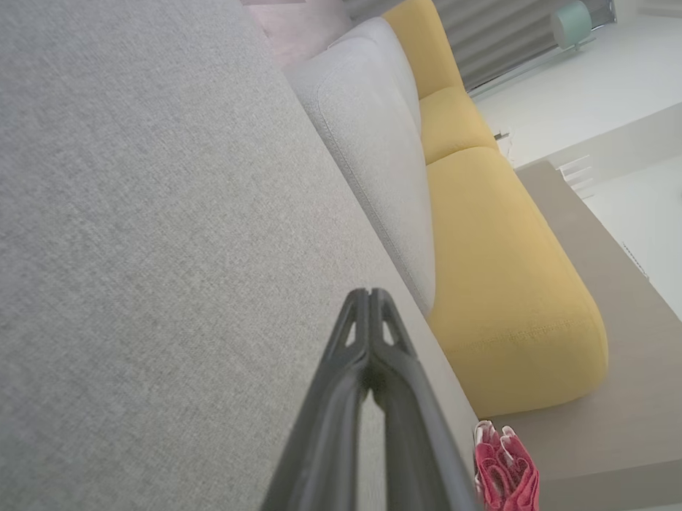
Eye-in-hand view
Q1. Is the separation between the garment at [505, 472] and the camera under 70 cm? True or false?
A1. true

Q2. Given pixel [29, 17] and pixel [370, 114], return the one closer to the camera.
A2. pixel [29, 17]

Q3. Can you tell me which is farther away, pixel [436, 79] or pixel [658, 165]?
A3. pixel [436, 79]

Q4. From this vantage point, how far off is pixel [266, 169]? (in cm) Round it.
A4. 27

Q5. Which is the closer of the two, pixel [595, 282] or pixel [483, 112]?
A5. pixel [595, 282]

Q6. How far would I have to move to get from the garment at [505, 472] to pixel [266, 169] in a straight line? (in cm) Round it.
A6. 50

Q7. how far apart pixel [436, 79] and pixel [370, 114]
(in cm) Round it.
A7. 218

